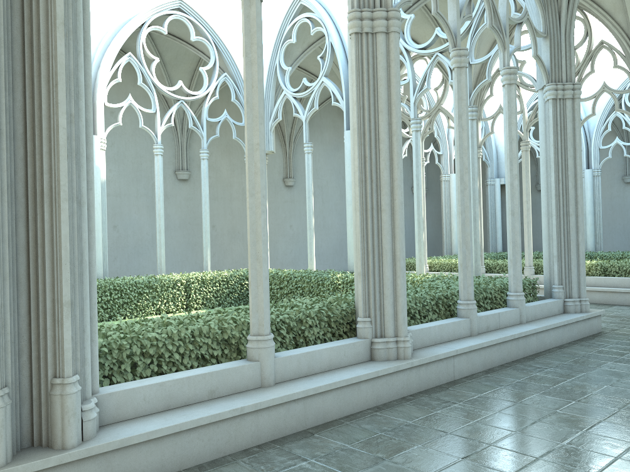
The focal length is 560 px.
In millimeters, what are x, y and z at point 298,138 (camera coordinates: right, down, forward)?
(-659, -3854, 22047)

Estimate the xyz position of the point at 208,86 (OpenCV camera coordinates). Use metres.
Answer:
(-2.79, -3.93, 14.56)

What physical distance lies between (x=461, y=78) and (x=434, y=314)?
3097mm

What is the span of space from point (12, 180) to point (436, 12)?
5489mm

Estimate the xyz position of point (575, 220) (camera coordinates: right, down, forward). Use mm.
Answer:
(4209, -243, 8999)

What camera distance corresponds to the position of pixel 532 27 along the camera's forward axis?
8722 mm

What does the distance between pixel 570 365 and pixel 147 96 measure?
1510 cm

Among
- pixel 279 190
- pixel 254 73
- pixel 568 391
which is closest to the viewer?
pixel 254 73

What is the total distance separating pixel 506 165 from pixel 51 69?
6.40m

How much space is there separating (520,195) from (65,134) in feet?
89.2

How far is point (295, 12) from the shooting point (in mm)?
14013

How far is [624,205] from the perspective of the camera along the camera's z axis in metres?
24.4

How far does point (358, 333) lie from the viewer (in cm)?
586

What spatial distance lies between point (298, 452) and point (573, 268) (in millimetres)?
6468

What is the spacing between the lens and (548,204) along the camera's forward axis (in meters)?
9.23

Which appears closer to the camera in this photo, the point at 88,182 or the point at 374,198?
the point at 88,182

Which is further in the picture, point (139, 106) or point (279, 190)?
point (279, 190)

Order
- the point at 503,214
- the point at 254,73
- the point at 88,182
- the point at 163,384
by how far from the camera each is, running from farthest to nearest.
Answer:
the point at 503,214 → the point at 254,73 → the point at 163,384 → the point at 88,182

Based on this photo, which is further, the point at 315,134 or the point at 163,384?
the point at 315,134

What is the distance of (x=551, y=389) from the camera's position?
5.84m

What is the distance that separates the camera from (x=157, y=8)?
44.1ft

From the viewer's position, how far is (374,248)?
5.89m

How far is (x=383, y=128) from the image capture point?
5.89 meters
